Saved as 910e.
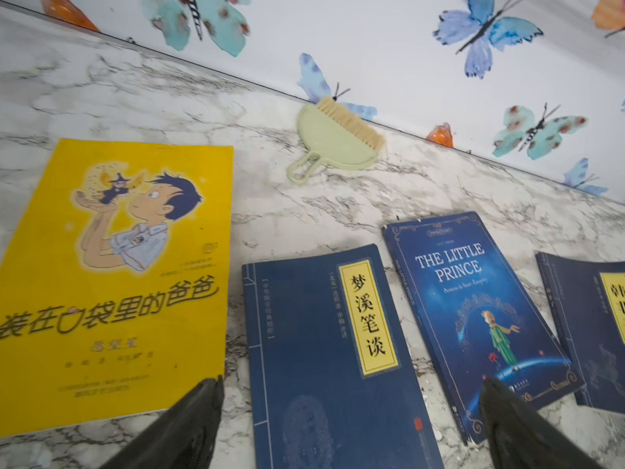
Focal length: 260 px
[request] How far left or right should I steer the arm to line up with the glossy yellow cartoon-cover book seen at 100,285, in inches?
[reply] 6.6 inches left.
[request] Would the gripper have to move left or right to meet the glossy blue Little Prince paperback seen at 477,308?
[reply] Right.
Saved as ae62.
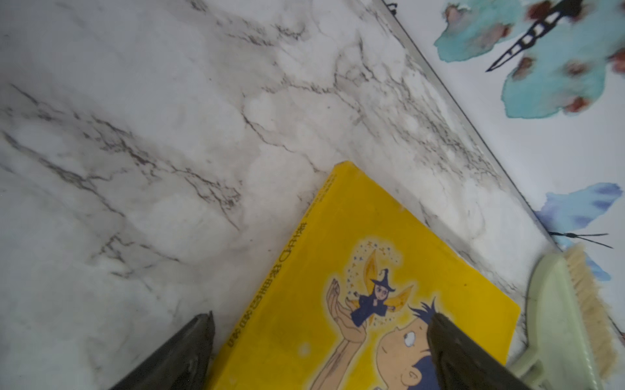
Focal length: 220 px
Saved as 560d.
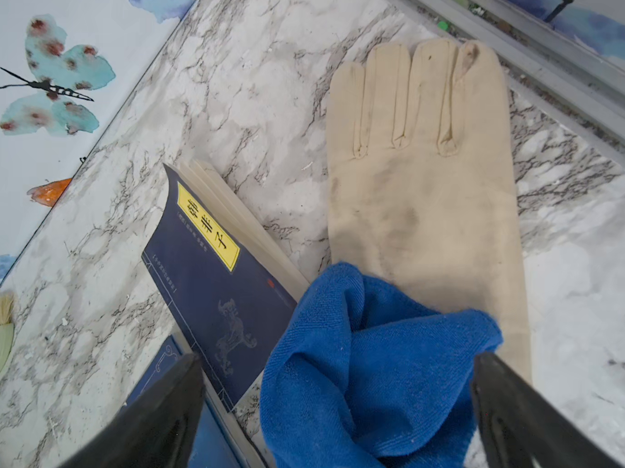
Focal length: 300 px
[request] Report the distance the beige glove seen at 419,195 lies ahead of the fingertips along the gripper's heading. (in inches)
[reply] 5.5 inches.
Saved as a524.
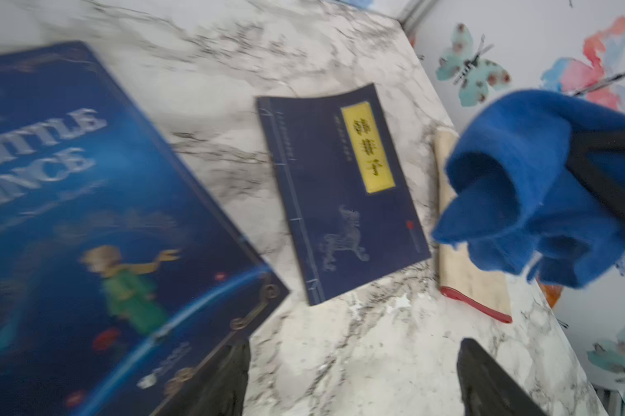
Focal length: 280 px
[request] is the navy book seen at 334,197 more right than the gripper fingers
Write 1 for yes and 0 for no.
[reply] 0
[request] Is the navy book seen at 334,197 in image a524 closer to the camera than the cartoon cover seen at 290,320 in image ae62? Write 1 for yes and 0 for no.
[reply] 0
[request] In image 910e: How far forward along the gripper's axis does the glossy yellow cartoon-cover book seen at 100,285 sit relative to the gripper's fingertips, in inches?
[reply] 3.4 inches.
